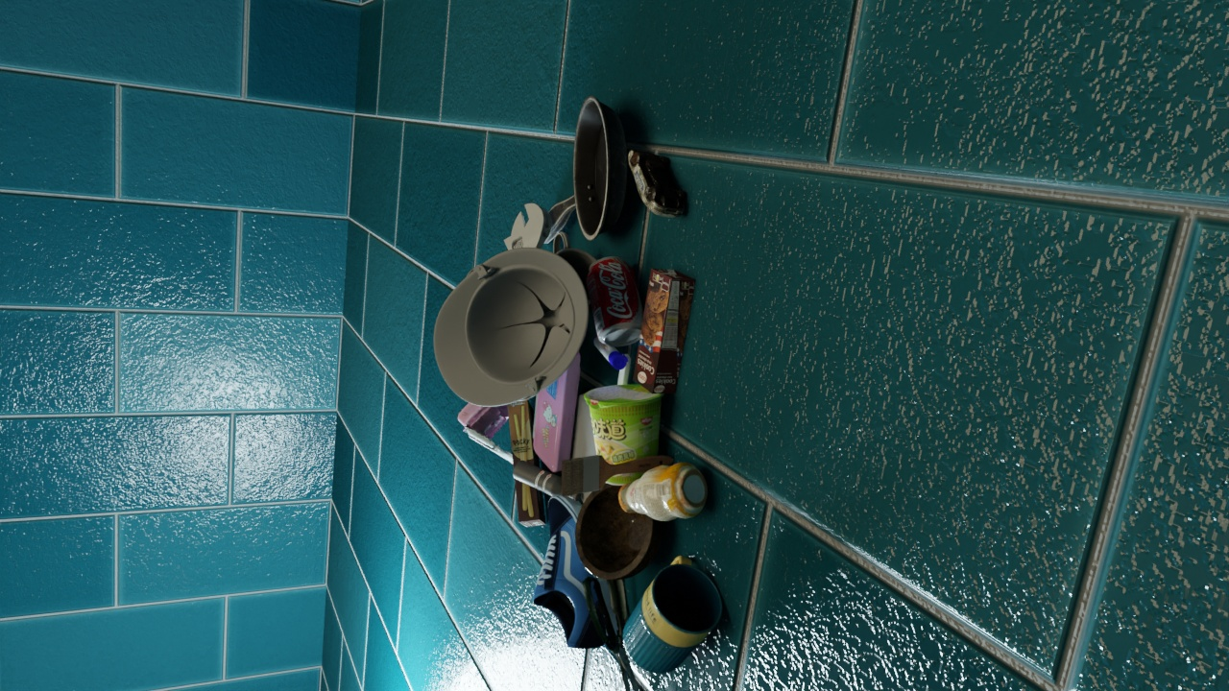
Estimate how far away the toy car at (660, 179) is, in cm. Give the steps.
Edges: (642, 151), (672, 217)
True size across the line of sight ≈ 8.7 cm
Apparent size = sqrt((672 - 642)^2 + (217 - 151)^2) = 72 px
Focal length ≈ 880 px
Distance = focal length * true size / apparent size = 880 * 8.7 / 72 = 106.3 cm
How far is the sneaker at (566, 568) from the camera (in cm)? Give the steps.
Edges: (549, 497), (600, 646)
True size across the line of sight ≈ 21.9 cm
Apparent size = sqrt((600 - 549)^2 + (646 - 497)^2) = 157 px
Distance = focal length * true size / apparent size = 880 * 21.9 / 157 = 122.8 cm
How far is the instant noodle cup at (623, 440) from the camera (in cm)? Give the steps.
Edges: (623, 385), (623, 485)
True size across the line of sight ≈ 12.3 cm
Apparent size = 485 - 385 = 100 px
Distance = focal length * true size / apparent size = 880 * 12.3 / 100 = 108.2 cm
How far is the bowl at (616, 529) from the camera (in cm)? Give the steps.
Edges: (613, 486), (613, 580)
True size across the line of sight ≈ 11.7 cm
Apparent size = 580 - 486 = 94 px
Distance = focal length * true size / apparent size = 880 * 11.7 / 94 = 109.5 cm
